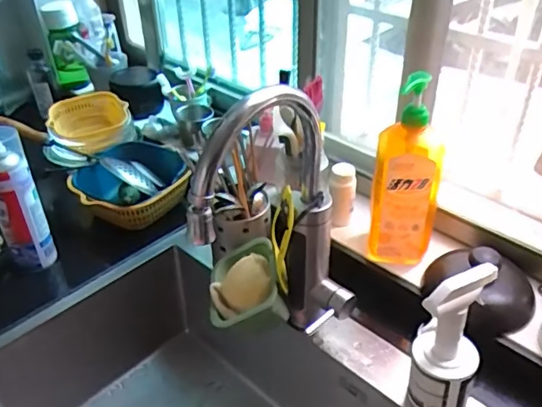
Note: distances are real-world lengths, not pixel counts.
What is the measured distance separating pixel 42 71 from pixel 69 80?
0.303ft

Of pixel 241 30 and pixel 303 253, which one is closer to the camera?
pixel 303 253

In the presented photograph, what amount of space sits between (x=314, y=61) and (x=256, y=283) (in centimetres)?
37.6

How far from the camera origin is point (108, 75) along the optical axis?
4.037 feet

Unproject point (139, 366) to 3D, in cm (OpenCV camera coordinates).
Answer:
(-23.4, 29.0, 96.1)

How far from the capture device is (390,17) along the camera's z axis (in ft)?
3.275

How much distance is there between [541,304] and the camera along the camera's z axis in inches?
28.45

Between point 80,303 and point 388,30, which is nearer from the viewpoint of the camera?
point 80,303

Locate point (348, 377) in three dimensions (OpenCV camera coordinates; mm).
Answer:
(107, 239, 739)

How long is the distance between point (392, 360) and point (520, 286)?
203mm

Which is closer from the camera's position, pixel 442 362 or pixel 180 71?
pixel 442 362

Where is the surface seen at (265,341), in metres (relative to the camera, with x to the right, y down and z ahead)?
(-0.008, 0.199, 0.777)

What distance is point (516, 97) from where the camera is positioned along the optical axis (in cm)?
89.2

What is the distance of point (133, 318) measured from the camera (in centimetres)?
94.1

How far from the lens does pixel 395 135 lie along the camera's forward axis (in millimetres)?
724

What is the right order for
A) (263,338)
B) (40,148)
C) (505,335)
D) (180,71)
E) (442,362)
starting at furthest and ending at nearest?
(180,71) > (40,148) > (263,338) > (505,335) > (442,362)

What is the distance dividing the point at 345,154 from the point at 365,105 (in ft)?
0.756

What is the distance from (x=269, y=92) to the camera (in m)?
0.529

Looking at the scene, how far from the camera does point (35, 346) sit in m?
0.839

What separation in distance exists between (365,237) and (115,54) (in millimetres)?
718

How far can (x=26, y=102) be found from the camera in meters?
1.256

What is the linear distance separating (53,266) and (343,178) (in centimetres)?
48.9

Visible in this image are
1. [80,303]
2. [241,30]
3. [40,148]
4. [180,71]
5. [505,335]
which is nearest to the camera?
[505,335]
